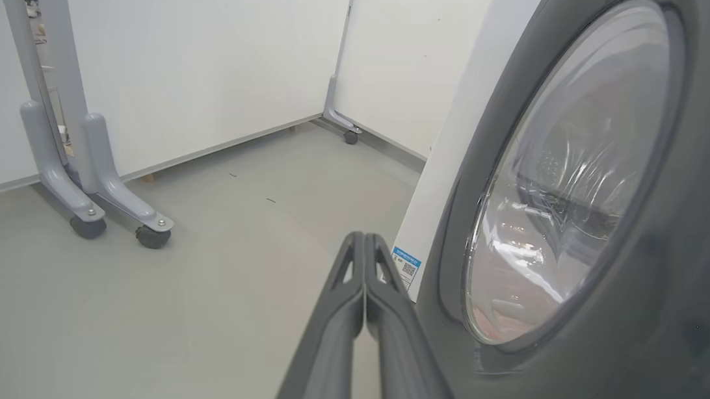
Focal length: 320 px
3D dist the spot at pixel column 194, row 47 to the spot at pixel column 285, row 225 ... 45.7 centimeters
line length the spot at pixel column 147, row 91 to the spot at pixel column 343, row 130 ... 70.6 centimeters
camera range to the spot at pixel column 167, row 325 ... 48.5 centimeters
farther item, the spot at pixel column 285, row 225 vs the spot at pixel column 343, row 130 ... The spot at pixel column 343, row 130
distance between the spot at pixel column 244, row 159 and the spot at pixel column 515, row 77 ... 73.0 centimeters
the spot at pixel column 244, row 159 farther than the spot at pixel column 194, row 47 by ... 15.5 centimeters
